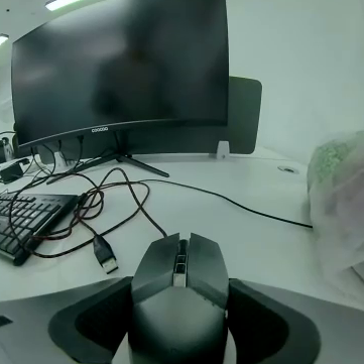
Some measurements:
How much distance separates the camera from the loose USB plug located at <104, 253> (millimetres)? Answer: 125 millimetres.
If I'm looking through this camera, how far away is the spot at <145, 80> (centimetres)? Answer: 32.2 centimetres.
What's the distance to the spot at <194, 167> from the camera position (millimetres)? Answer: 415 millimetres.
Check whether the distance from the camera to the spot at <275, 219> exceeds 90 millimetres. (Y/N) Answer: Y.
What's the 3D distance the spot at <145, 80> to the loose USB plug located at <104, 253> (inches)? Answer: 14.1 inches.
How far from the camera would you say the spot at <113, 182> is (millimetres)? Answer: 298 millimetres.
